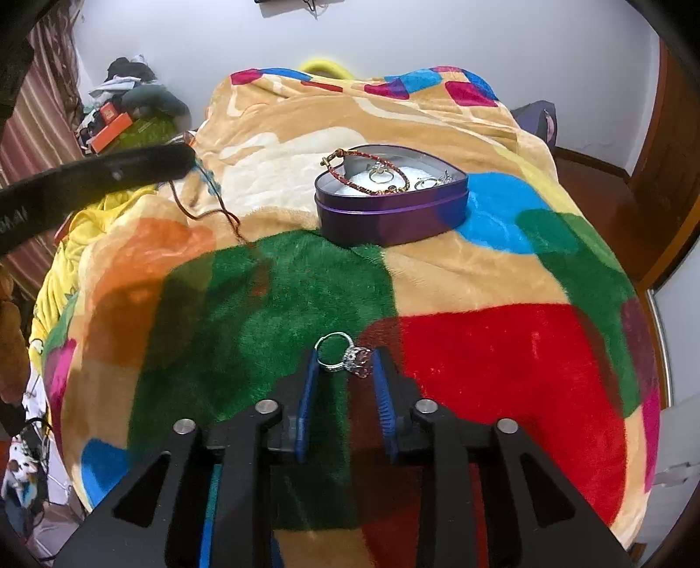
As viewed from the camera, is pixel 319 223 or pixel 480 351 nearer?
pixel 480 351

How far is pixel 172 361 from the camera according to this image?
130 mm

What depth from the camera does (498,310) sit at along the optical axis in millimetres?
118

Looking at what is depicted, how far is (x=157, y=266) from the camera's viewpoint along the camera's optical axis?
0.550ft

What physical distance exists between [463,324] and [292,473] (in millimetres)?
103

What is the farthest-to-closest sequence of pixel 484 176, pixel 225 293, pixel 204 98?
pixel 204 98 > pixel 484 176 > pixel 225 293

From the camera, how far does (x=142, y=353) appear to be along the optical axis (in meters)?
0.130

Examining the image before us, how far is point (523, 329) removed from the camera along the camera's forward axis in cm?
10.9

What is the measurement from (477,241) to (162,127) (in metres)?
1.919

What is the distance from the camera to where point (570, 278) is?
0.127m

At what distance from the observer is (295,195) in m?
0.218

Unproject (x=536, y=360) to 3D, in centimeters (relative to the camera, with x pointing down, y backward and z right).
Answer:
(3.4, -10.0, 9.2)

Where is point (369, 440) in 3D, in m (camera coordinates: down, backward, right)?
(0.063, -0.100, 0.012)

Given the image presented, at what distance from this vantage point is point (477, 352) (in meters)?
0.110

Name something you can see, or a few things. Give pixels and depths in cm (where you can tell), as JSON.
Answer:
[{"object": "heart-shaped tin", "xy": [389, 218], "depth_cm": 14.8}, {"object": "silver ring", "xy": [344, 356]}]

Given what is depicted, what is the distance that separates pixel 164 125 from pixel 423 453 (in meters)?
1.992

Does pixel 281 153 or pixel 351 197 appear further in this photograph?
pixel 281 153

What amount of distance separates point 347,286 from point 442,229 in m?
0.073
